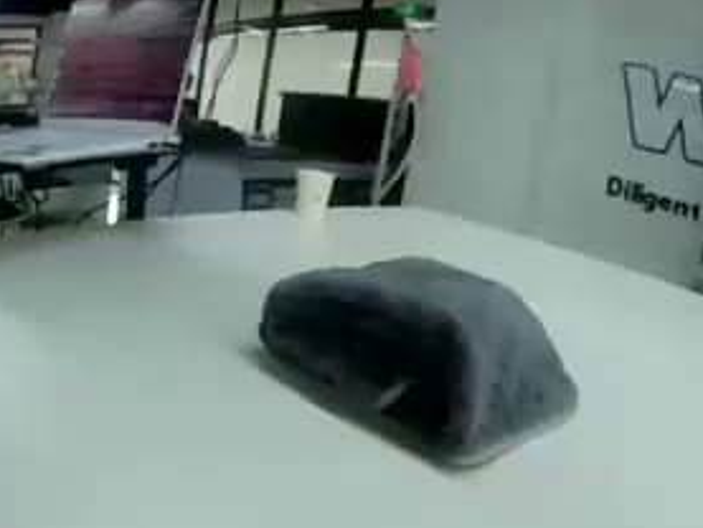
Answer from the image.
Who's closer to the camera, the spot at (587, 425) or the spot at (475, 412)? spot at (475, 412)
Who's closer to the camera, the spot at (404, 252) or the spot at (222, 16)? spot at (404, 252)
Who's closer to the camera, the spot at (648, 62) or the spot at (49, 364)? spot at (49, 364)
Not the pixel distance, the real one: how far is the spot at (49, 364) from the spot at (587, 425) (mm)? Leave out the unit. 386
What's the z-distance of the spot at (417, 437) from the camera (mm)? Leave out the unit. 306
